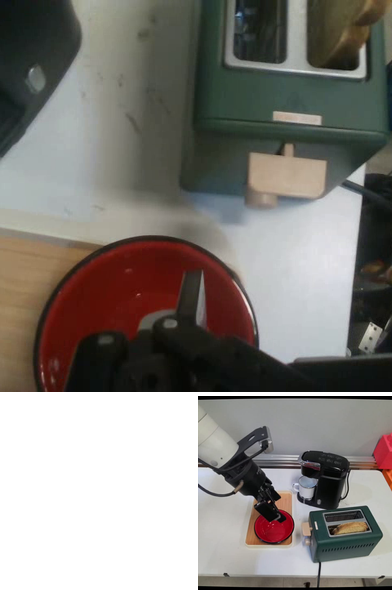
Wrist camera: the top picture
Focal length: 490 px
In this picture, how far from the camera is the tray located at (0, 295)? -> 40.9 centimeters
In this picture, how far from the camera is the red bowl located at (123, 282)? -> 38.8 centimeters
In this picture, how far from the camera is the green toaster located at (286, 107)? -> 30.1 centimeters
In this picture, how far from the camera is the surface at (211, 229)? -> 44.0 centimeters
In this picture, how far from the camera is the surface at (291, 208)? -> 45.1 centimeters
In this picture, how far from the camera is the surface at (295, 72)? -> 30.6 centimeters
